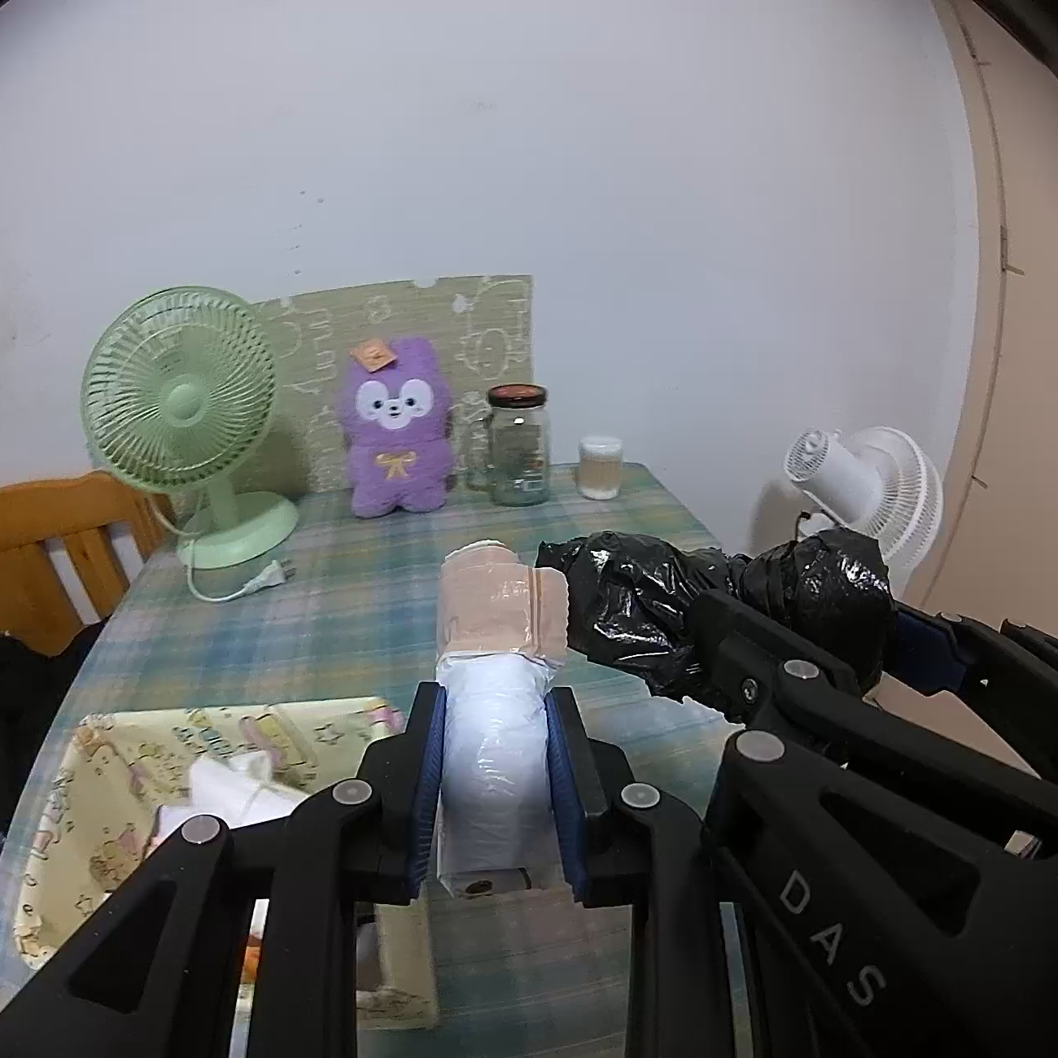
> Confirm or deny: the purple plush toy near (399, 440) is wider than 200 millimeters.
No
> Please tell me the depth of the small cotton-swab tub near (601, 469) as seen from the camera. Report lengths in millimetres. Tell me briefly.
603 millimeters, roughly.
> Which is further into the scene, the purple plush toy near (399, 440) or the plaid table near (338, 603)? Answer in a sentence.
The more distant is the purple plush toy.
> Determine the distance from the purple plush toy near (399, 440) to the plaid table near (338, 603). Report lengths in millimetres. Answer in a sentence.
I'd say 211 millimeters.
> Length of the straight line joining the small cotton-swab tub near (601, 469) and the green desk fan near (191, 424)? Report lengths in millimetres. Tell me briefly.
About 468 millimeters, straight-line.
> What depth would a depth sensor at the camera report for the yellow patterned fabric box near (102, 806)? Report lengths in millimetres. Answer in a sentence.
The depth is 200 millimeters.
